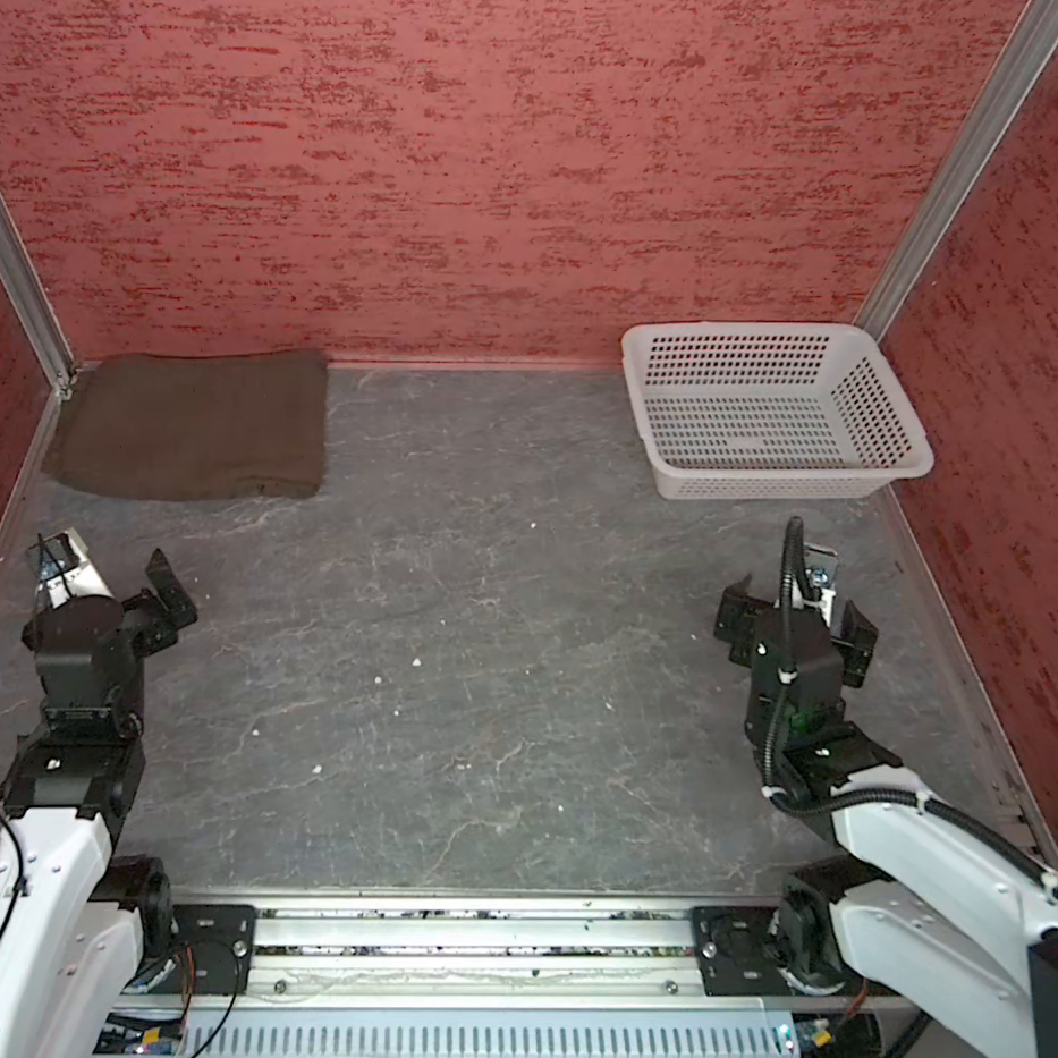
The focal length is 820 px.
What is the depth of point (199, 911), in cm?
76.9
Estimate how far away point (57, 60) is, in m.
0.916
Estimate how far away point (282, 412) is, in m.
1.182
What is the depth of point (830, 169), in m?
1.018
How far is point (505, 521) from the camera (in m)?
1.064
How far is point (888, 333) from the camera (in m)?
1.177
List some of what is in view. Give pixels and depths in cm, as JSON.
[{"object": "white perforated plastic basket", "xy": [813, 409], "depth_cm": 118.1}]
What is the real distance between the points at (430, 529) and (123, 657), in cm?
49.3
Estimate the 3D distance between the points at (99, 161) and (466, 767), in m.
0.835
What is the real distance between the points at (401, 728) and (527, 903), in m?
0.209
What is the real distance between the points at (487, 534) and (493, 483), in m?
0.083
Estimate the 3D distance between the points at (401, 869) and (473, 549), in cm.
37.9
